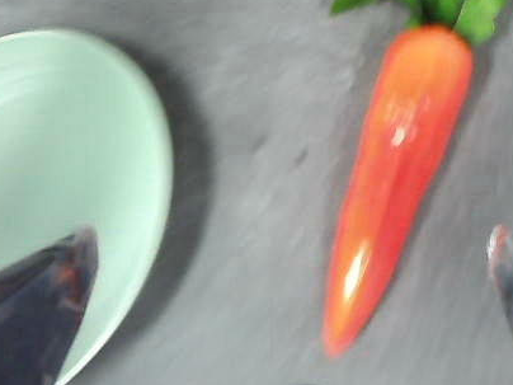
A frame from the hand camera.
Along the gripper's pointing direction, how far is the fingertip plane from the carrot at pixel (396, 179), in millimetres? ~101 mm
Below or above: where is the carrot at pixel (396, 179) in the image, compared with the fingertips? Above
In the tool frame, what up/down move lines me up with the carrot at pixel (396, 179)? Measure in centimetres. Down by 3.3 cm
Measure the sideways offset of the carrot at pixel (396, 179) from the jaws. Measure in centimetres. Right by 4.2 cm
